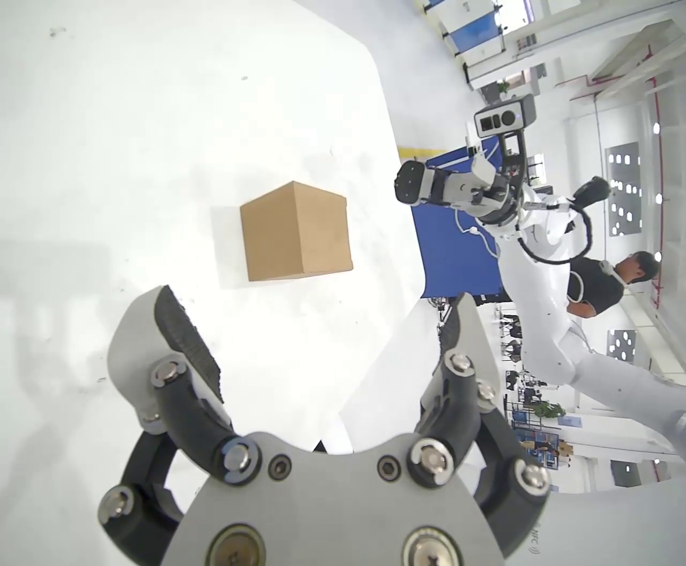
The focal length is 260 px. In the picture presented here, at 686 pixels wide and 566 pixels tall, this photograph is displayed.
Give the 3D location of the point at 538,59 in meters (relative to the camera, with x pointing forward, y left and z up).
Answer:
(4.392, -3.886, 4.385)

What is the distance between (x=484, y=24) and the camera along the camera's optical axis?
13.187 feet

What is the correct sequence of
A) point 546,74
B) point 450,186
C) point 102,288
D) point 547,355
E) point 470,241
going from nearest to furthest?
1. point 102,288
2. point 450,186
3. point 547,355
4. point 470,241
5. point 546,74

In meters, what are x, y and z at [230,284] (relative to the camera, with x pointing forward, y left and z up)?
(0.255, 0.103, 0.005)

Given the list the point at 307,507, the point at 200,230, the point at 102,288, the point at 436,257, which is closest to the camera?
the point at 307,507

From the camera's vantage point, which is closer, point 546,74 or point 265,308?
point 265,308

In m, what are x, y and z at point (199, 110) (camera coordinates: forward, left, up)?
(0.241, 0.132, 0.175)

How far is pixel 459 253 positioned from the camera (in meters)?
1.19

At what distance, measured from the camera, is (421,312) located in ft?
9.77

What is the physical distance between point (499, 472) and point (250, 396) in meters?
0.24

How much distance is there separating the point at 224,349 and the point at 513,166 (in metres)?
0.43

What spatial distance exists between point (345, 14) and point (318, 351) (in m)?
2.87

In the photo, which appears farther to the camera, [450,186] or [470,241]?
[470,241]

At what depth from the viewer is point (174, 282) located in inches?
8.39

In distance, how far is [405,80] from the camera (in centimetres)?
290.0

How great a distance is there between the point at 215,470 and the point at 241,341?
0.21 meters

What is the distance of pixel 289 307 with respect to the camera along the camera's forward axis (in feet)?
1.04

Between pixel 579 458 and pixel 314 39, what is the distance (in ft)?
26.14

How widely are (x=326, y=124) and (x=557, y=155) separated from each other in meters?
7.89

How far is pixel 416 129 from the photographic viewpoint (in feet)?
10.00

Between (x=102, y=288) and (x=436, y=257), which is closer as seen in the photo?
(x=102, y=288)

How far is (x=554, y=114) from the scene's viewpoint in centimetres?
534.1

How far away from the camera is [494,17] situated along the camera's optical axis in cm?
390.4
